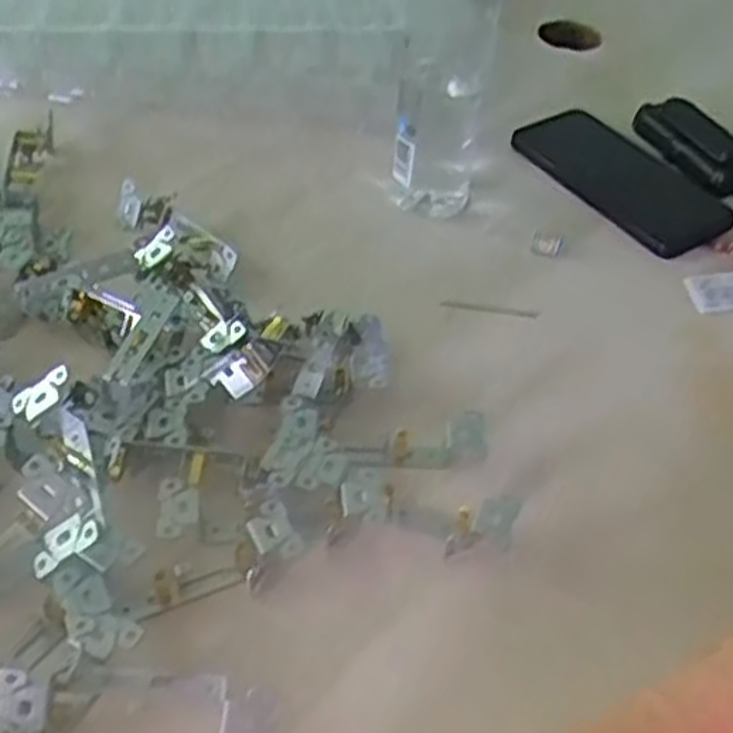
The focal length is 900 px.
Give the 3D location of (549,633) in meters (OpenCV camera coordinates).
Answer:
(0.079, 0.115, 0.387)

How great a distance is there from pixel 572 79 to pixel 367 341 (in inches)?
18.97

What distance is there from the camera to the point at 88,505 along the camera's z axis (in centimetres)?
41.5

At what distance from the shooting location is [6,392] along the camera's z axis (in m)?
0.453

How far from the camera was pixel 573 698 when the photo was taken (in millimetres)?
368

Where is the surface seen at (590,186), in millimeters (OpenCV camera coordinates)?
(172, -138, 691)

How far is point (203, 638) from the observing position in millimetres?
402

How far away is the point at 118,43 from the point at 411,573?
0.447m

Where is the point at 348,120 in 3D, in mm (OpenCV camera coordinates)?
(-13, -184, 679)

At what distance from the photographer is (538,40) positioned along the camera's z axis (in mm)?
839

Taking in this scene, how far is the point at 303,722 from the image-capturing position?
1.240ft

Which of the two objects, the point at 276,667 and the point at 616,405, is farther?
the point at 616,405

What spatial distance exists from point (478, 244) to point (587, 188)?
132mm

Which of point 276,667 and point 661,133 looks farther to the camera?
point 661,133

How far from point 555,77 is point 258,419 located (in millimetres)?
532

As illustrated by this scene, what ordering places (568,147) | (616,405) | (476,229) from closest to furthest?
(616,405), (476,229), (568,147)

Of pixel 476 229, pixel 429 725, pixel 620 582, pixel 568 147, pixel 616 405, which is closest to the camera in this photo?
pixel 429 725

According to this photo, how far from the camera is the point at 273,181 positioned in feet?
2.142

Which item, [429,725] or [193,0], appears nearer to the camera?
[429,725]

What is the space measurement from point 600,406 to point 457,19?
9.69 inches

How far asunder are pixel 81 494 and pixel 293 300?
0.722 ft

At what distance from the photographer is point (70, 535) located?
14.92 inches

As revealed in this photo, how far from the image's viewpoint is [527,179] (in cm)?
66.7
